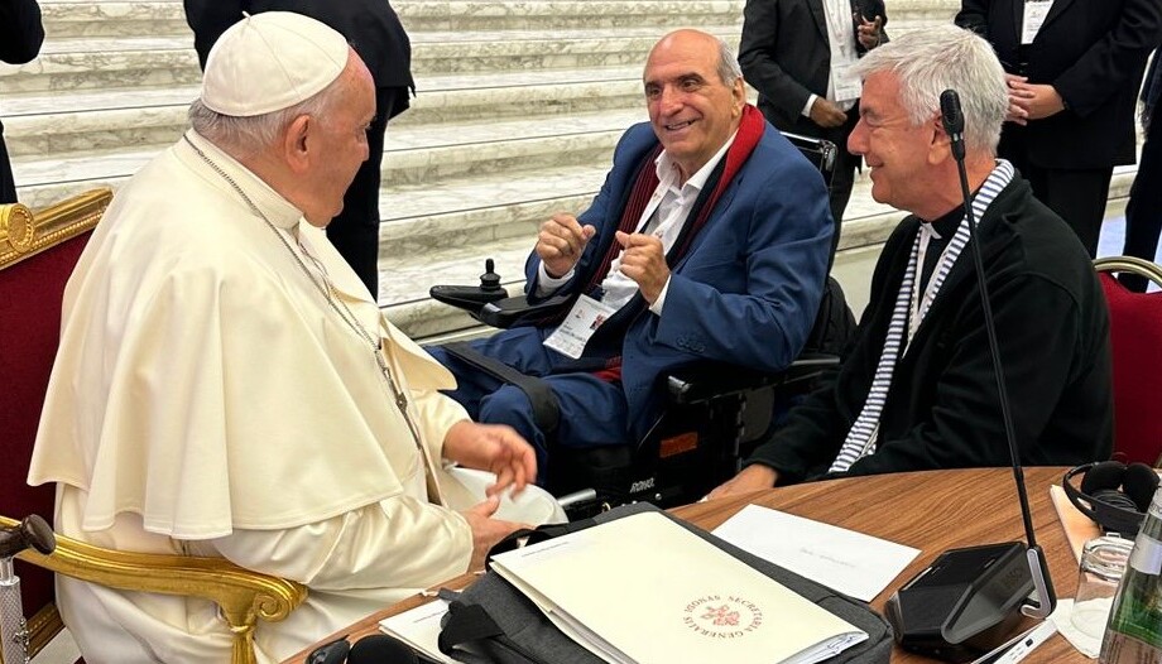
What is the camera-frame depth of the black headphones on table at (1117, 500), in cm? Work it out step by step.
Edge pixels: (1061, 483), (1161, 483)
Real size parallel to the image plane ≈ 13.9 cm
Size in pixels = 1161 - 1061 = 100 px
Focal length ≈ 1180 px
Distance from the camera = focal length × real size / size in pixels = 1180 × 13.9 / 100 = 164.0 cm
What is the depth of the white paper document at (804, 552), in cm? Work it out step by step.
Edge pixels: (718, 525), (896, 577)
Real size parallel to the image plane ≈ 24.6 cm
Size in pixels = √((896 - 718)² + (577 - 525)²) = 185 px
Distance from the camera = focal length × real size / size in pixels = 1180 × 24.6 / 185 = 156.9 cm
